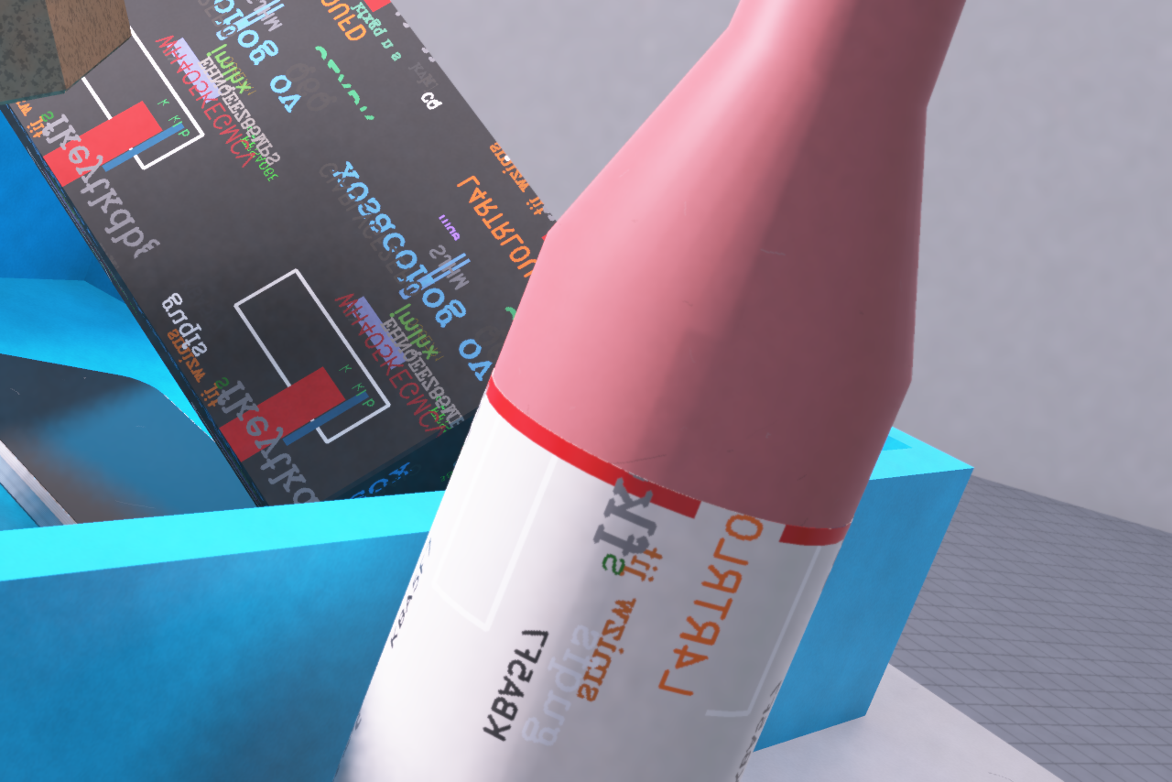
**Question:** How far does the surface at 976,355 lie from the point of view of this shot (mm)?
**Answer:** about 4441 millimeters

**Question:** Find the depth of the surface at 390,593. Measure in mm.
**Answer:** about 446 millimeters

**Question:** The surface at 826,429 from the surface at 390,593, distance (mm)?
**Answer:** about 104 millimeters

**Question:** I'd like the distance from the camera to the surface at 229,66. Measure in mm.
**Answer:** about 617 millimeters

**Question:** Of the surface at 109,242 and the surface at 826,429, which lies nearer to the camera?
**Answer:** the surface at 826,429

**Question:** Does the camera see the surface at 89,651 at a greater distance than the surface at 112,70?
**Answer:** no

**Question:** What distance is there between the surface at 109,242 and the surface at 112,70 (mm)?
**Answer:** about 48 millimeters

